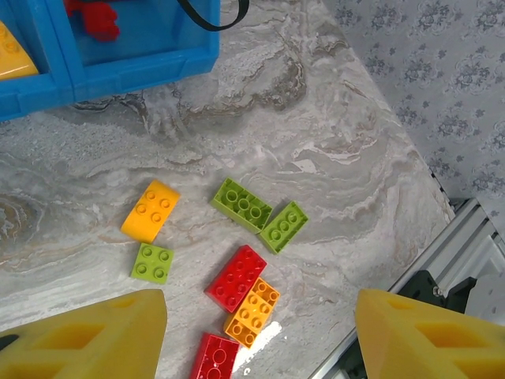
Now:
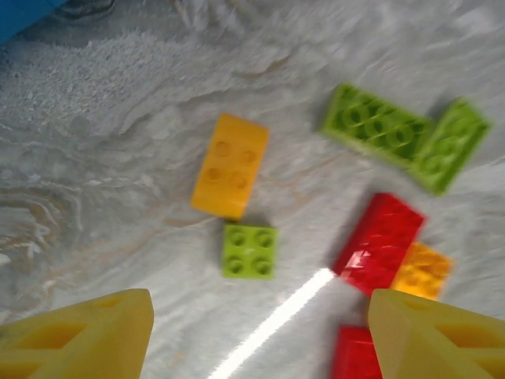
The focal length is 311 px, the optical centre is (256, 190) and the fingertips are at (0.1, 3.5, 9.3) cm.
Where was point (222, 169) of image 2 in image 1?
[147, 207]
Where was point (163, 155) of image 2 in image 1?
[111, 196]
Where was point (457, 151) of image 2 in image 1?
[289, 230]
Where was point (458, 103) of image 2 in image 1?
[292, 203]
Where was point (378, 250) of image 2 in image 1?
[235, 279]
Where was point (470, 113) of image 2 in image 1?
[298, 210]
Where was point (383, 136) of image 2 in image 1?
[247, 210]
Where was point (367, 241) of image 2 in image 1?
[229, 272]
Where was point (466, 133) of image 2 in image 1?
[295, 221]
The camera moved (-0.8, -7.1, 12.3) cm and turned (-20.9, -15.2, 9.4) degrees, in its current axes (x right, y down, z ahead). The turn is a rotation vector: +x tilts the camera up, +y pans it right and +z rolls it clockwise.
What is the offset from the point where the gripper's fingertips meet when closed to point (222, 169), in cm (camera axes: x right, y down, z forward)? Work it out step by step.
Match in image 1: (147, 207)
Lens distortion: small
Without the rotation = (147, 207) rotated by (20.9, 15.2, -9.4) degrees = (226, 103)
Disparity in y = 103 − 169 = -66 px
Pixels from centre = 103 − 190 = -87 px
Depth = (focal length × move down − pixels from centre × move ahead) / disparity = (311 × (-7.1) − (-87) × 12.3) / (-66) = (-2208.1 − (-1070.1)) / (-66) = -1138 / (-66) = 17.2 cm
Right of the camera = (x − centre x) × depth / focal length = (222 − 256) × 17.2 / 311 = -1.9 cm
Down from the camera = (y − centre y) × depth / focal length = (169 − 190) × 17.2 / 311 = -1.2 cm
From the fingertips = (right, down, depth) − fingertips = (-1.9, -1.2, 17.2) − (0.1, 3.5, 9.3) = (-2.0, -4.7, 7.9) cm
Between the fingers? no
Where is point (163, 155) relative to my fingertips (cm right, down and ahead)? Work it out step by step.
Match in image 1: (111, 196)
Lens distortion: small
Without the rotation = (111, 196) rotated by (20.9, 15.2, -9.4) degrees = (192, 99)
Disparity in y = 99 − 155 = -56 px
Pixels from centre = 99 − 190 = -91 px
Depth = (focal length × move down − pixels from centre × move ahead) / disparity = (311 × (-7.1) − (-91) × 12.3) / (-56) = (-2208.1 − (-1119.3)) / (-56) = -1088.8 / (-56) = 19.4 cm
Right of the camera = (x − centre x) × depth / focal length = (163 − 256) × 19.4 / 311 = -5.8 cm
Down from the camera = (y − centre y) × depth / focal length = (155 − 190) × 19.4 / 311 = -2.2 cm
From the fingertips = (right, down, depth) − fingertips = (-5.8, -2.2, 19.4) − (0.1, 3.5, 9.3) = (-5.9, -5.7, 10.1) cm
Between the fingers? no
